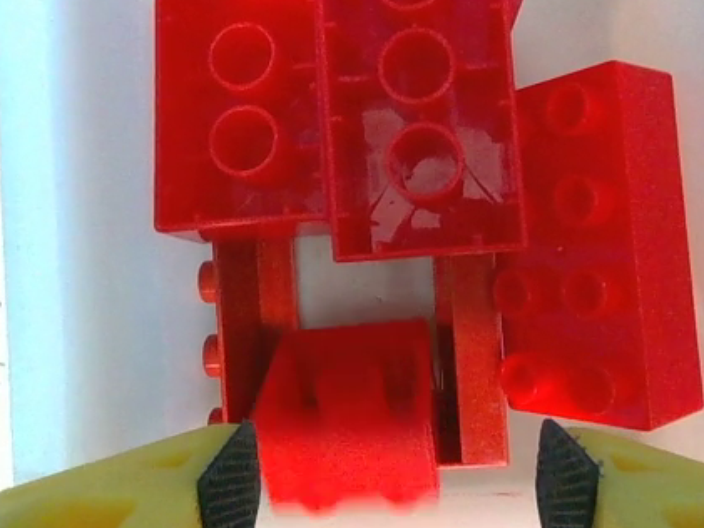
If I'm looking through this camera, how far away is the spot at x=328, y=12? 10.5 centimeters
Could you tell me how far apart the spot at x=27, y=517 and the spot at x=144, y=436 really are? 4.6 centimeters
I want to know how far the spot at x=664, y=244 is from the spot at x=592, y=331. 2.0 centimeters
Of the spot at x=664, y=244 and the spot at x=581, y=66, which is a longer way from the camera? the spot at x=581, y=66
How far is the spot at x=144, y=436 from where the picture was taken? 11.3 centimeters
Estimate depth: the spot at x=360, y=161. 10.7 centimeters
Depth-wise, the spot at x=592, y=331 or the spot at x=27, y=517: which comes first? the spot at x=27, y=517
